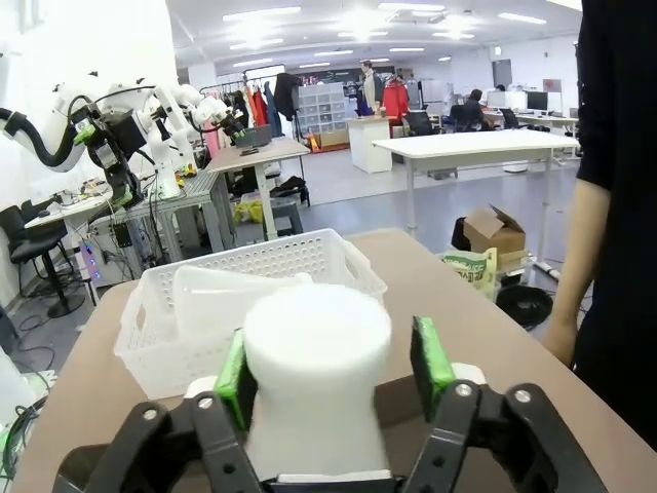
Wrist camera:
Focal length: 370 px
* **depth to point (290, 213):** 2.80 meters
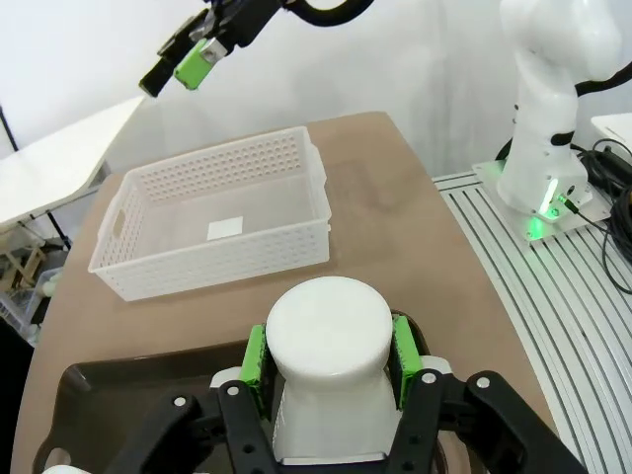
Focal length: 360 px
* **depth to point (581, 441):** 0.33 meters
